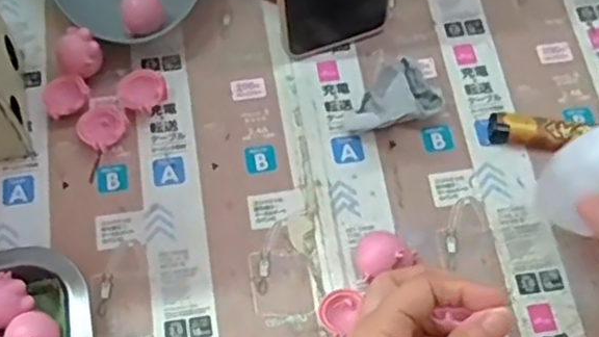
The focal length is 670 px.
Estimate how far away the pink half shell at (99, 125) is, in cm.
43.9
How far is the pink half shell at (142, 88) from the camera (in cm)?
45.0
